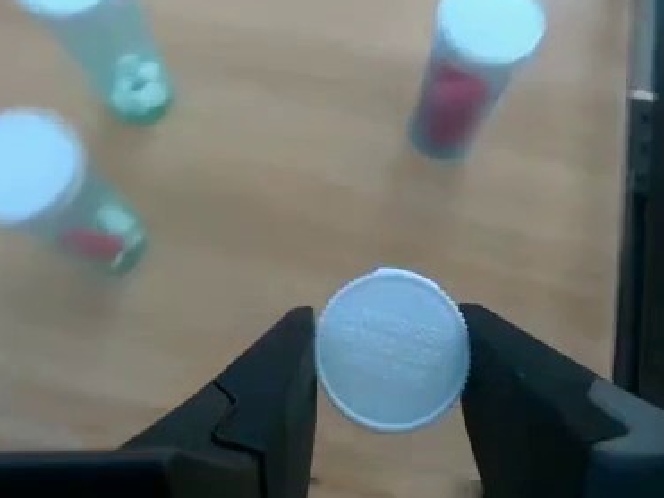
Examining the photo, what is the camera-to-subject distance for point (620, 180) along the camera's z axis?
0.644 feet

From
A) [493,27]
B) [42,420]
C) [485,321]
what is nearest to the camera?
[485,321]

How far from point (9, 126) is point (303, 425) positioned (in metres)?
0.097

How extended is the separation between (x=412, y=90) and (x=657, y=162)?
0.275 feet

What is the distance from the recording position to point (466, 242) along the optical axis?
0.189 meters

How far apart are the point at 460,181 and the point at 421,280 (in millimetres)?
103

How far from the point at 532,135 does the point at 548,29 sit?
45 mm

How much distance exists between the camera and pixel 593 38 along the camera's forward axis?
211mm

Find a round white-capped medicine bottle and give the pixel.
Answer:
[392,348]

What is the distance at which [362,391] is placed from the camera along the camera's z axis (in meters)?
0.096

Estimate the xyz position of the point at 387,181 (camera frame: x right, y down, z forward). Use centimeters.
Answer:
(1.9, -2.3, 19.5)

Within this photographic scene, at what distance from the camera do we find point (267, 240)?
0.617 feet

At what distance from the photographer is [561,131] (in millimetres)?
201

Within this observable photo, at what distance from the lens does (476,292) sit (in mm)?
185

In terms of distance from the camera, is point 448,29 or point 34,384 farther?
point 34,384

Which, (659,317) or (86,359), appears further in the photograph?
(86,359)

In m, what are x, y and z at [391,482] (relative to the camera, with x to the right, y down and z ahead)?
(0.031, 0.123, 0.309)

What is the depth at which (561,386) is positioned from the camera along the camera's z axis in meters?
0.073
